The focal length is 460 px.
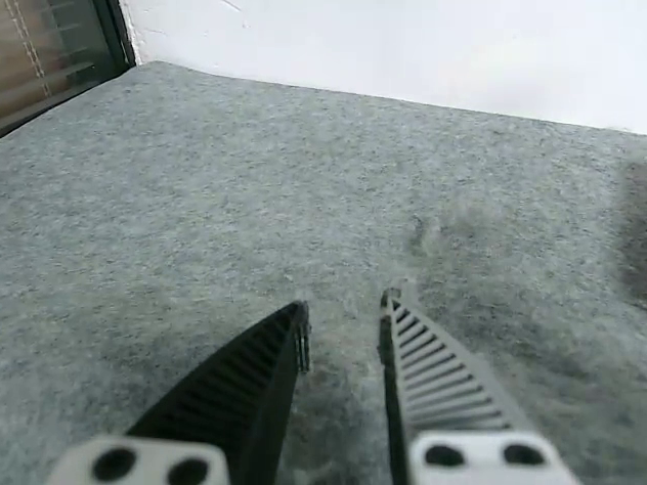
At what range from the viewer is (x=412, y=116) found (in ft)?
1.403

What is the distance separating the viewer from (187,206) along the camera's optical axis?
33.1 centimetres

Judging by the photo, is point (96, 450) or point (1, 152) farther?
point (1, 152)

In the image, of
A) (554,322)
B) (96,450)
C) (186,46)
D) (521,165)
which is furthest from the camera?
(186,46)

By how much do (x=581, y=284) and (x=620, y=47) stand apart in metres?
0.216

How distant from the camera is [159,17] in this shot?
1.632ft

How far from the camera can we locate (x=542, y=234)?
0.300 meters

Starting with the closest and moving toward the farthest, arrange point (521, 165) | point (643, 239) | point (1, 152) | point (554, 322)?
point (554, 322) < point (643, 239) < point (521, 165) < point (1, 152)

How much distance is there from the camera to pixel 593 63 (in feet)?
1.226

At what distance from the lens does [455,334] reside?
0.242m

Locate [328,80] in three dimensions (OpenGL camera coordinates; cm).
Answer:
(0.5, 16.5, -46.9)

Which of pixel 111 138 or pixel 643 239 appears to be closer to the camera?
pixel 643 239

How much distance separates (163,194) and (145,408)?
17.4 centimetres

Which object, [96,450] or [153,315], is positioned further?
[153,315]

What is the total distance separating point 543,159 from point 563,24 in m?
0.107

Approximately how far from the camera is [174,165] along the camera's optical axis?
373 millimetres

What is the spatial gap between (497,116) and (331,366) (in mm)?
305

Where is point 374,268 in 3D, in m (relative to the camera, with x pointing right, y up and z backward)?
(0.031, -0.016, -0.280)

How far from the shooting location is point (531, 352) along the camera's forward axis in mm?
232

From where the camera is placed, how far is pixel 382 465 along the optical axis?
7.60 inches

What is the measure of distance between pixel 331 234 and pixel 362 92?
0.714 feet

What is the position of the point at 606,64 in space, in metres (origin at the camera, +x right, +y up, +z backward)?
(0.227, 0.142, -0.371)

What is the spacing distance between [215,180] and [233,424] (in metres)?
0.286
